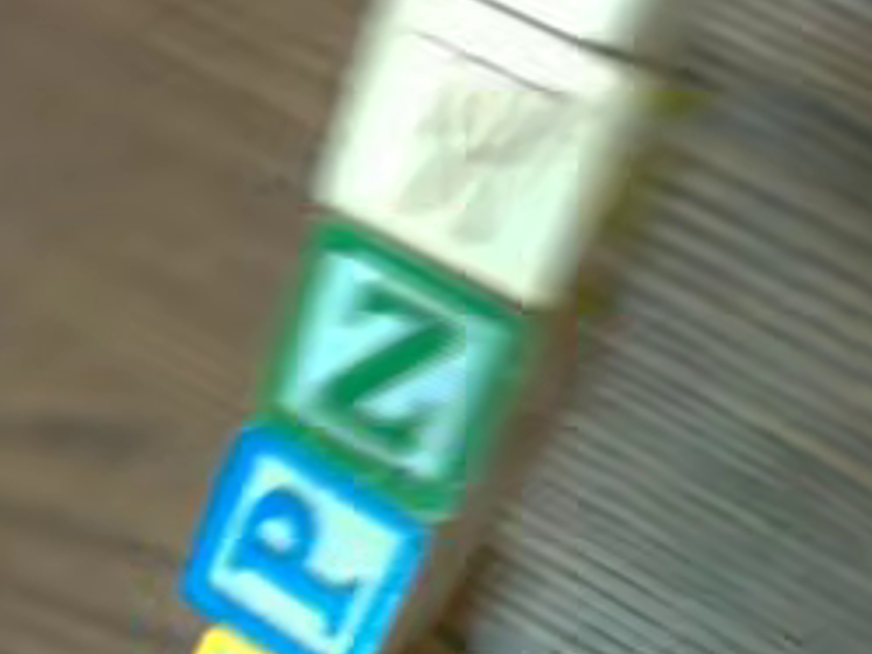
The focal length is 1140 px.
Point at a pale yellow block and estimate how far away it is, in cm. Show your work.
Pixel: (488, 131)
Edges: (428, 258), (527, 26)
Size in pixels = √((527 − 428)² + (258 − 26)²) = 252 px
Real size ≈ 2.8 cm
Distance from the camera = focal length × real size ÷ size in pixels = 1140 × 2.8 ÷ 252 = 12.7 cm
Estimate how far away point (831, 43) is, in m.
0.143
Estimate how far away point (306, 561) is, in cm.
15.1
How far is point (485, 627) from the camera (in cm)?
18.0
